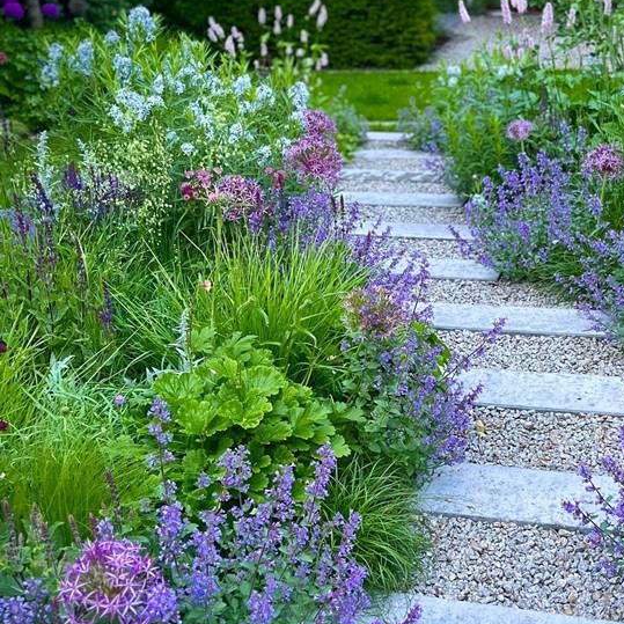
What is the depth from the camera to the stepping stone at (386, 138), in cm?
759.0
